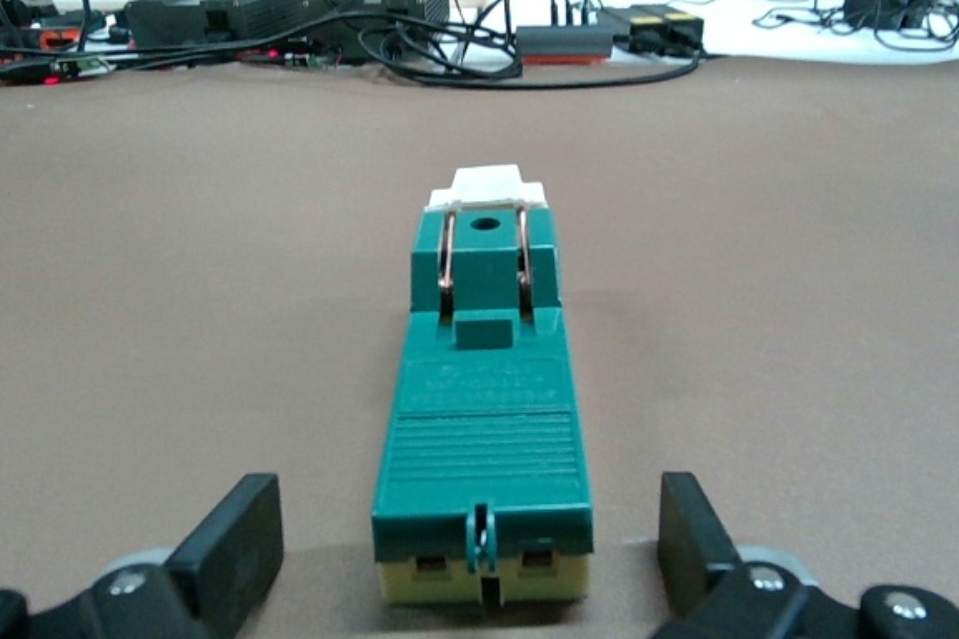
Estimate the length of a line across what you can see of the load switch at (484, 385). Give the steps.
Real size ≈ 4.3 cm
Edge pixels: (395, 385), (575, 385)
Size in the image = 575 - 395 = 180 px
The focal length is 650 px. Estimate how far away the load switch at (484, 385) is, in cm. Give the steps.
Distance = focal length * real size / size in the image = 650 * 4.3 / 180 = 15.5 cm
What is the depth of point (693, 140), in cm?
40.2
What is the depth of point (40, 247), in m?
0.29
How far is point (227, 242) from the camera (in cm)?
29.1
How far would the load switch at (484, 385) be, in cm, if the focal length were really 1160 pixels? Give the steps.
Distance = focal length * real size / size in the image = 1160 * 4.3 / 180 = 27.7 cm
